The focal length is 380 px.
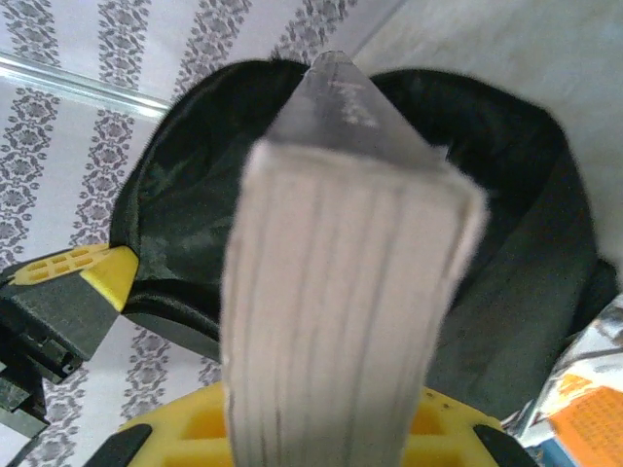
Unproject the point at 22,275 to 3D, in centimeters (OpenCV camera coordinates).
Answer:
(-17.0, 2.2, 22.3)

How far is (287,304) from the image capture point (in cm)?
4.8

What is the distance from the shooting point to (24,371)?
8.00 inches

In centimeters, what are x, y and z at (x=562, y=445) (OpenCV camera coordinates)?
(16.5, 13.7, 24.9)

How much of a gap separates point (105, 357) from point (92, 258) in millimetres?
560

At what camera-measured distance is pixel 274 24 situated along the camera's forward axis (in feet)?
1.979

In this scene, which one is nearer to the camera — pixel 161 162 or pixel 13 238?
pixel 161 162

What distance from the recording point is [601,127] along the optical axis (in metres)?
0.267

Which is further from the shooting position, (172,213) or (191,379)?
(191,379)

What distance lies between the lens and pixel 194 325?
0.866 feet

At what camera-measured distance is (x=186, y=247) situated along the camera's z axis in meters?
0.268

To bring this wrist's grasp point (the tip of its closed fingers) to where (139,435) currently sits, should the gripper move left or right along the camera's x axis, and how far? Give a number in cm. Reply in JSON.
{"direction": "left", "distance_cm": 2.8}

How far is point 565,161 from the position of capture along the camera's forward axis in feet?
0.673

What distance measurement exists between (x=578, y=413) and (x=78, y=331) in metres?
0.315

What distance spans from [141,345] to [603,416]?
0.714m

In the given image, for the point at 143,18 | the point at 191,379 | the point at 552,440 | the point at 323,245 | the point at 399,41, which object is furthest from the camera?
the point at 191,379

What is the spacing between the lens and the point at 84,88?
0.752 metres

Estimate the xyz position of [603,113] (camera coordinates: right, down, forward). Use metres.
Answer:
(0.205, -0.088, 0.267)

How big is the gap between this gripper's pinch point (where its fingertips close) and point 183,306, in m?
0.191

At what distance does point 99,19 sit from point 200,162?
1.728ft

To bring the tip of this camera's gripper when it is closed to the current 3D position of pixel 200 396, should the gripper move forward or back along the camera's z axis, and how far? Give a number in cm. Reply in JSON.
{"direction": "back", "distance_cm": 2.0}

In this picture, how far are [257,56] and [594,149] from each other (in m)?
0.565

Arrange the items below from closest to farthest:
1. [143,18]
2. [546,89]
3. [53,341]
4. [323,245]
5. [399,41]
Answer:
[323,245]
[53,341]
[546,89]
[399,41]
[143,18]

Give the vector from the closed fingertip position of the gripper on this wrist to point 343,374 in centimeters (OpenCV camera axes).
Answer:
(0.4, -1.7, -4.2)

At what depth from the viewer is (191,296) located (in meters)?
0.267

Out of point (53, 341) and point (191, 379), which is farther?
point (191, 379)

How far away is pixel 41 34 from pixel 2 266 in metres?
0.400
